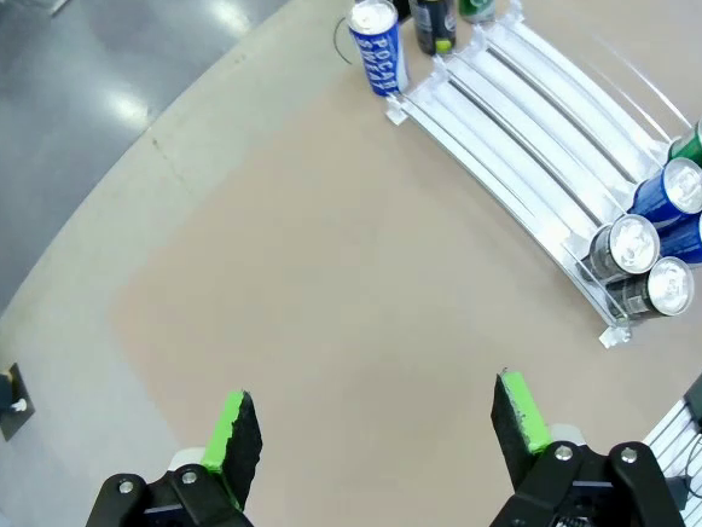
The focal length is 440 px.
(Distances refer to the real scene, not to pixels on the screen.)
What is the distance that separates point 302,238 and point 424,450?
11.37 inches

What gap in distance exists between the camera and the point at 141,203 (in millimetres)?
664

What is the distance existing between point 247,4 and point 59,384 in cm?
185.0

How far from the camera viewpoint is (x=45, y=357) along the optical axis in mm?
705

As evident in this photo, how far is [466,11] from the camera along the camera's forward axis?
0.504 m

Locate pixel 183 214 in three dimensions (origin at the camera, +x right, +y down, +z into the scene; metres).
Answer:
(-0.252, -0.076, 0.622)

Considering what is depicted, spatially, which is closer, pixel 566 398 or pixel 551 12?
pixel 566 398

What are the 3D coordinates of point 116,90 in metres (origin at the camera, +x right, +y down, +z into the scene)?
(-1.189, -0.899, 1.889)

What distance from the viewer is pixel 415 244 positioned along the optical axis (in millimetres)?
497

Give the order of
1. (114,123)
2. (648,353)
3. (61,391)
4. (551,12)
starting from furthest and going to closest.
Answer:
(114,123) > (61,391) > (551,12) > (648,353)

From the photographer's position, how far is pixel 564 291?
45.3 cm

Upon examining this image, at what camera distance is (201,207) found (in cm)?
56.4

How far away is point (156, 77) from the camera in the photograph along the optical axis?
1834 mm

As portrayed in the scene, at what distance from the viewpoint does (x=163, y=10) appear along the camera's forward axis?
193.4 centimetres

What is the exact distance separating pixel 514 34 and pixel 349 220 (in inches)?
13.43

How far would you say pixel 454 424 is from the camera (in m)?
0.458

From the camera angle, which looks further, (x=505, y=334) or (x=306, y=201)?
(x=306, y=201)

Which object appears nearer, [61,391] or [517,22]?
[517,22]

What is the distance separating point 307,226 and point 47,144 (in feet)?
7.345

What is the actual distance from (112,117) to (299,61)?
66.82 inches

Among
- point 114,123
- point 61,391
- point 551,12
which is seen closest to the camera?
point 551,12

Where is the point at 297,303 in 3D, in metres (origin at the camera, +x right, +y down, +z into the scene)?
(-0.063, 0.048, 0.516)

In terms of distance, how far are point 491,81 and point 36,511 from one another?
1.263m
